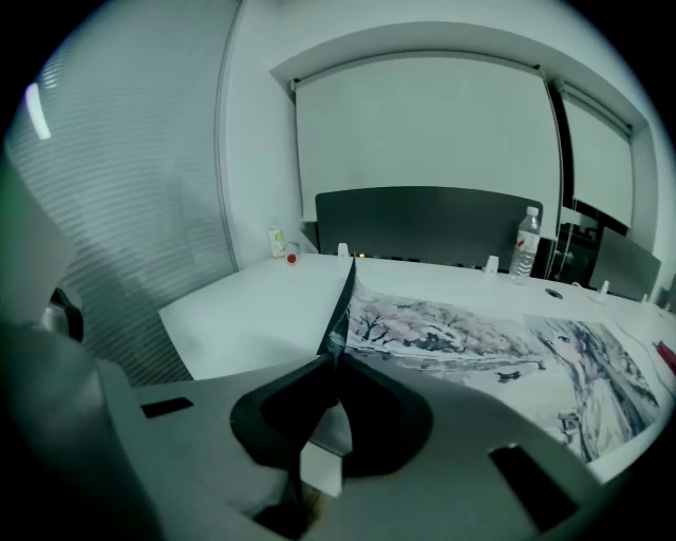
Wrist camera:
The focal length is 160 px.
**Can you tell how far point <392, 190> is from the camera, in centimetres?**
About 46.3 cm.

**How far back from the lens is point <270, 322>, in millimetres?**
About 284 mm.

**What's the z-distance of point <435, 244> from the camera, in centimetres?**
About 46.5 cm.

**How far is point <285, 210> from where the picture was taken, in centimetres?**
About 77.3 cm.

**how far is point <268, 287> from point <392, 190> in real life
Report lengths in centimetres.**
About 47.8 cm.

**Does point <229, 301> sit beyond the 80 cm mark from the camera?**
No.

